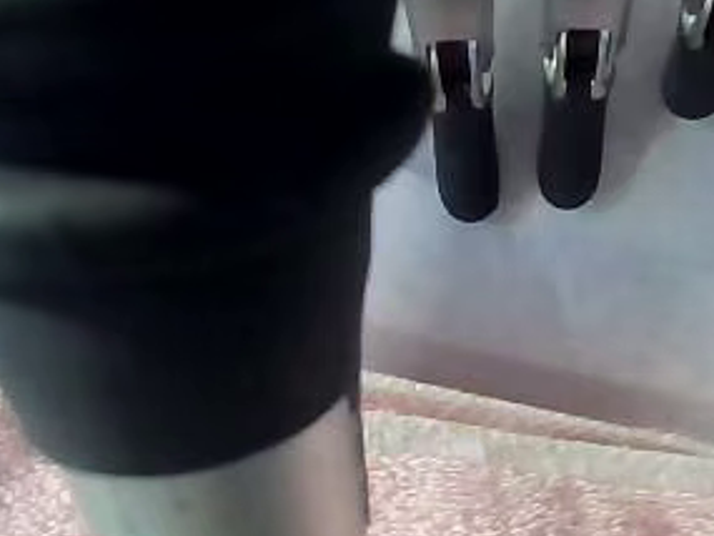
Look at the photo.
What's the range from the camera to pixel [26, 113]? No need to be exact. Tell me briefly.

Around 54 mm.

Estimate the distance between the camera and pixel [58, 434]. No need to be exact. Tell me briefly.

Roughly 70 mm from the viewpoint.

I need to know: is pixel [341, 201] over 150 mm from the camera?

No.

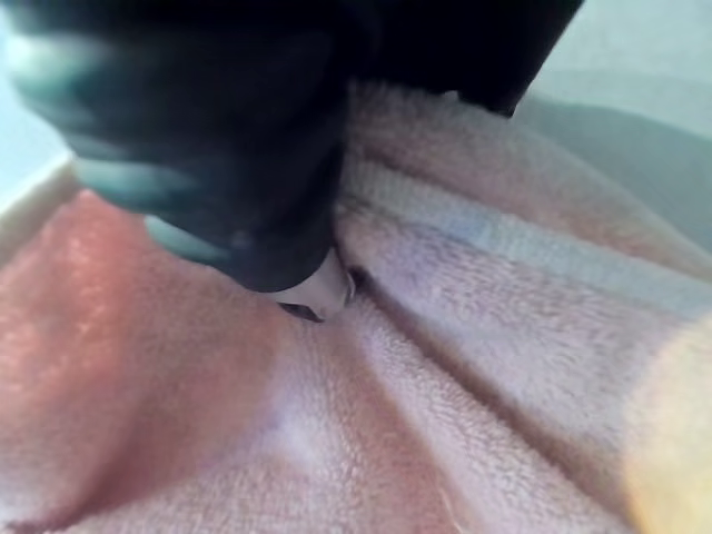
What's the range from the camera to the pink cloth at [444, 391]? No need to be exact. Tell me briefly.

Around 95 mm.

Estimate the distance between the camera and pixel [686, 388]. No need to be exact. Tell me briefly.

Roughly 111 mm from the viewpoint.

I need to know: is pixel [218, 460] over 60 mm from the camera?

Yes.

